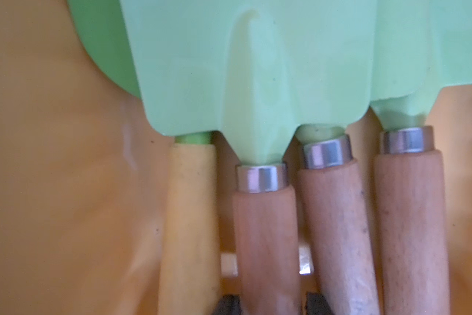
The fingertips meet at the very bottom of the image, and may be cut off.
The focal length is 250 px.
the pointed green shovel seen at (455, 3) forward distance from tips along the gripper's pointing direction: 3 cm
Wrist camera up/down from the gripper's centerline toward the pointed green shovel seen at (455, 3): Up
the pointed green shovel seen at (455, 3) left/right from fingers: Right 6 cm
